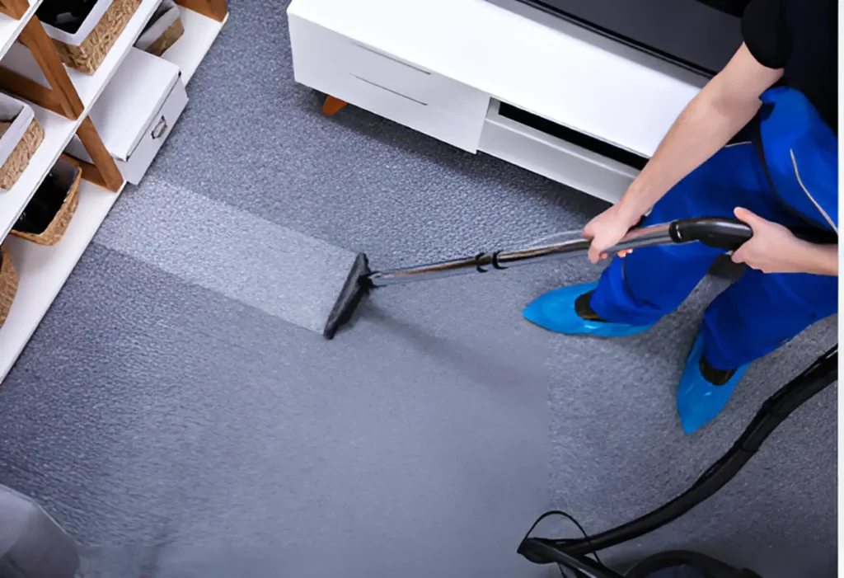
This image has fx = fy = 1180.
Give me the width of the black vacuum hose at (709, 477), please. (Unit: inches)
About 2.2in.
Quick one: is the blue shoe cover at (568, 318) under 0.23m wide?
Yes.
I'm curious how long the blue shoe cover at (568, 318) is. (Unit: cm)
About 34.0cm, I think.
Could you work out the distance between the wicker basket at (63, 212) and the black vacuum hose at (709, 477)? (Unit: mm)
Around 1829mm, point to point.
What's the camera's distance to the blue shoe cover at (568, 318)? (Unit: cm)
326.5cm, roughly.
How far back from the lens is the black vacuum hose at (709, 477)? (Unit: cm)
The depth is 305.8cm.
